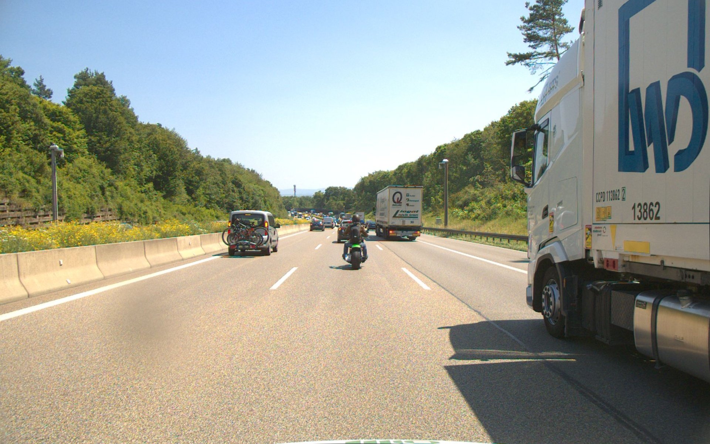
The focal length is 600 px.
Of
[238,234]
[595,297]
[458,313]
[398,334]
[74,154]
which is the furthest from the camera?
[74,154]

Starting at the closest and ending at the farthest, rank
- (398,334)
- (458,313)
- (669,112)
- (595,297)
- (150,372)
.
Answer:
(669,112) → (150,372) → (595,297) → (398,334) → (458,313)

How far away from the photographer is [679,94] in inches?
194

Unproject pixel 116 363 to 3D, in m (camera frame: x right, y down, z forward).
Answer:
(-2.58, 1.45, 6.29)

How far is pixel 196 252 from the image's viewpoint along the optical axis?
24.0m

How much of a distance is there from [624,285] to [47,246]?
1182 centimetres

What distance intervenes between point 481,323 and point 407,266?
10.9 meters

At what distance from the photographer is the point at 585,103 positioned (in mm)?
6983

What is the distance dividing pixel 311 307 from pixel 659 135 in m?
6.70

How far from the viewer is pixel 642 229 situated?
5535 mm

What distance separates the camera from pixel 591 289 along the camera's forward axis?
6.76 metres

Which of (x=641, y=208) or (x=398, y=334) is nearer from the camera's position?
(x=641, y=208)

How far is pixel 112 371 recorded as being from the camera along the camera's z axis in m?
6.05

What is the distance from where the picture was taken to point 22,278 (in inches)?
447

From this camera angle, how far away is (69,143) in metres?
75.4

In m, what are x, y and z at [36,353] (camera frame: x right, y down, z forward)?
(-3.75, 1.49, 6.91)

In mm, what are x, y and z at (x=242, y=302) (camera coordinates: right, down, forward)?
(-2219, 1494, 11144)

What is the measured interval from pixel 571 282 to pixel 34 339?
22.8ft

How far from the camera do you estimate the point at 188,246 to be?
75.7 ft

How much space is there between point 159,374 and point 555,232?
517cm

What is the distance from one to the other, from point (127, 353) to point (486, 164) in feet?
226

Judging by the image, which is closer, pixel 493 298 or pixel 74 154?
pixel 493 298

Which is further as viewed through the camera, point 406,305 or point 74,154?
point 74,154
